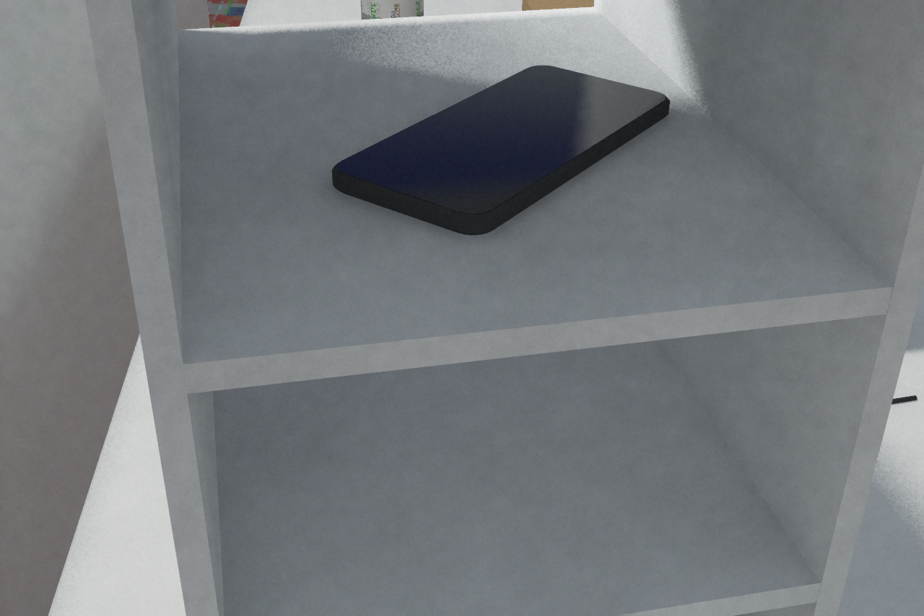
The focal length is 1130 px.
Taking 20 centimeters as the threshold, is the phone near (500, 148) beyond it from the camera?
yes
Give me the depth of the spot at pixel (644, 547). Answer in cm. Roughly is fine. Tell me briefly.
Roughly 46 centimeters.
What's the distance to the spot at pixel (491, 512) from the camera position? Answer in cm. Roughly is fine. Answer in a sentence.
I'd estimate 48 centimeters.
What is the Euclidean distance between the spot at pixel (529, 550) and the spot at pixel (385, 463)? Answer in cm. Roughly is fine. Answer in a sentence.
I get 8 centimeters.
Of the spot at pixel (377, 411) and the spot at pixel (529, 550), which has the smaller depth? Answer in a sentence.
It looks like the spot at pixel (529, 550) is nearer.
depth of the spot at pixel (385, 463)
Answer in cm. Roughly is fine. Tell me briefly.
50 centimeters, roughly.
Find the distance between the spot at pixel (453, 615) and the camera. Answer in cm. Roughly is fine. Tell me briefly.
Close to 43 centimeters.
